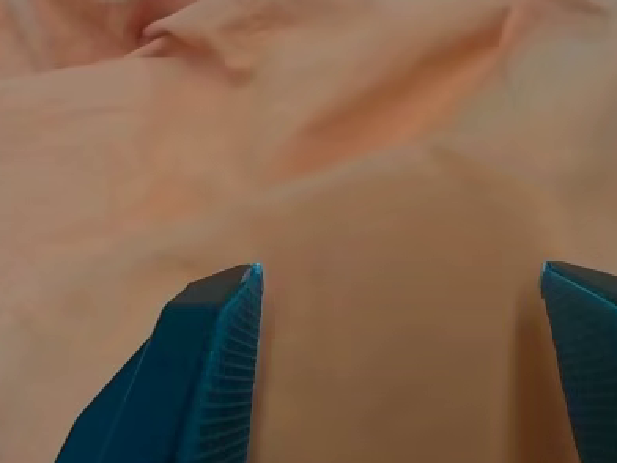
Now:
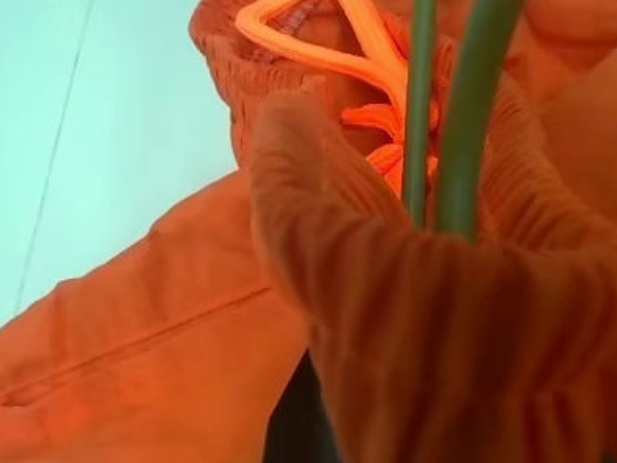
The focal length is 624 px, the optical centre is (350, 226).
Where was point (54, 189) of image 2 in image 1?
out of view
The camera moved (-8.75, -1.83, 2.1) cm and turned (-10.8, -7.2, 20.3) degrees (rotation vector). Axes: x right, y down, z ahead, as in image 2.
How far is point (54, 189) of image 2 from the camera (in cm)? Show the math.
In image 1: out of view, so can't triangulate
Depth ≈ 27.5 cm
